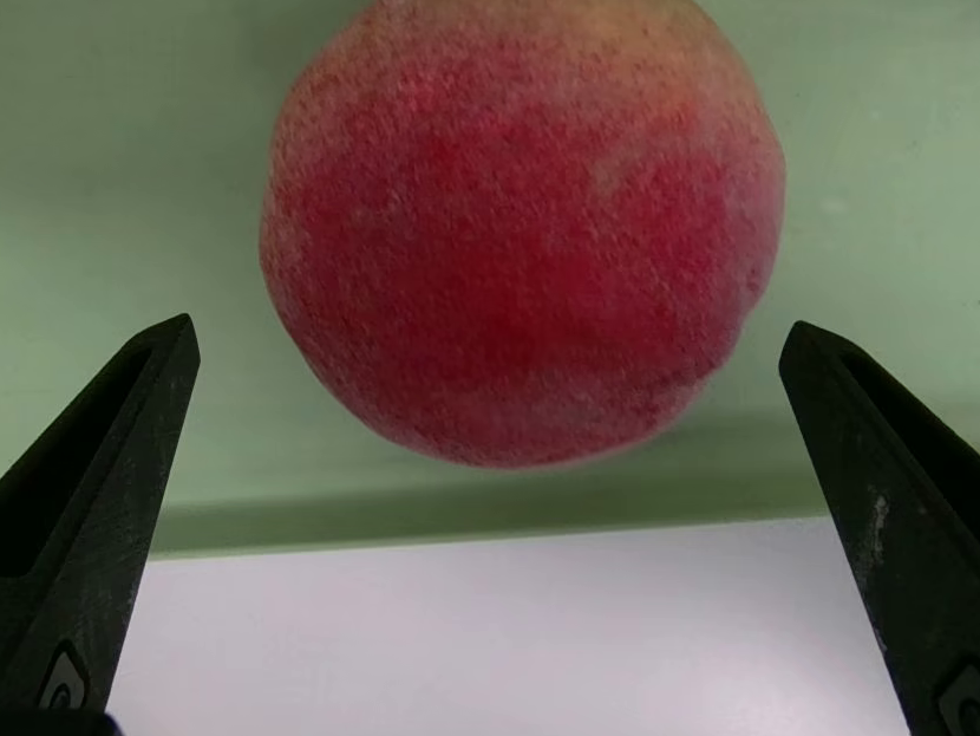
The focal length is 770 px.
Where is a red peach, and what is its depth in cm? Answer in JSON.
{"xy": [520, 204], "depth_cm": 7.9}
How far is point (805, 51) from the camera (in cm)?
12.9
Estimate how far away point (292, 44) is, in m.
0.136
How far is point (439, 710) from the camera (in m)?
0.238
